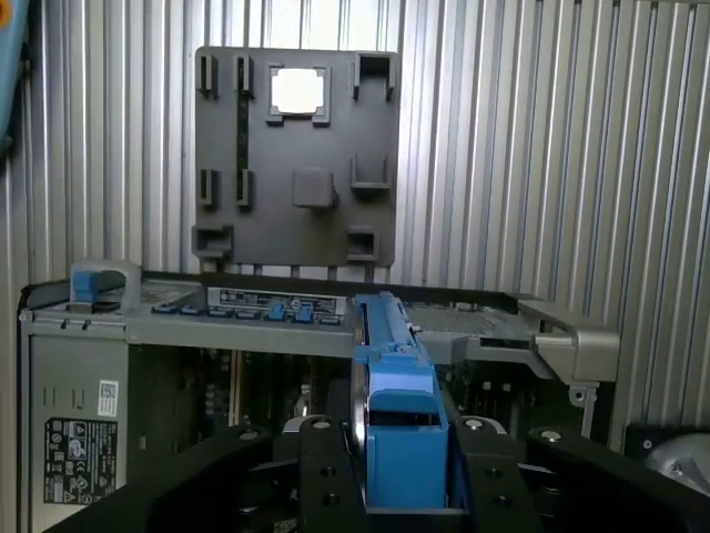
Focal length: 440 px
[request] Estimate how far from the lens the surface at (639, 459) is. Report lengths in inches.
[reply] 19.2 inches.
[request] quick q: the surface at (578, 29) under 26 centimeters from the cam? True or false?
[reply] False.
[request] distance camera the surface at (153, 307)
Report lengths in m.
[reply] 0.317 meters.
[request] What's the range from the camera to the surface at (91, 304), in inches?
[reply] 11.9 inches.
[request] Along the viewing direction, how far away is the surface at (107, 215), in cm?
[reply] 45.8 centimeters.
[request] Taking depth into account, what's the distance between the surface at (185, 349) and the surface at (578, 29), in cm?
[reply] 50.5 centimeters.
